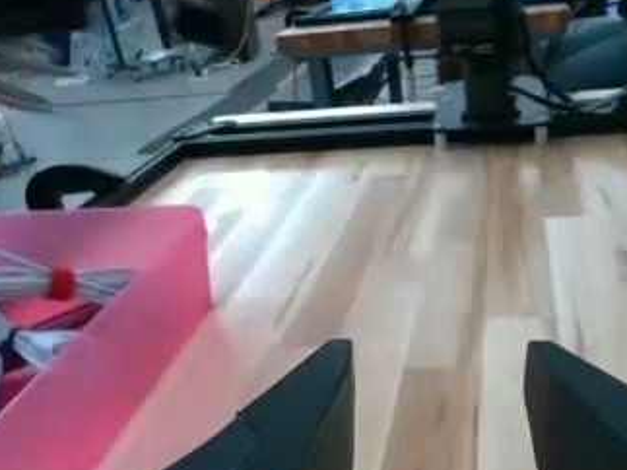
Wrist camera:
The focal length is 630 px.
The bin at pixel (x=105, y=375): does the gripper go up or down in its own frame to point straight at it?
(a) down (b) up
a
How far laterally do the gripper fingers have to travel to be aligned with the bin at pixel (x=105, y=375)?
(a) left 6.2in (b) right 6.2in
a
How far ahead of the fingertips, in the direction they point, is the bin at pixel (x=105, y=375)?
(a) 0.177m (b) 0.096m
a
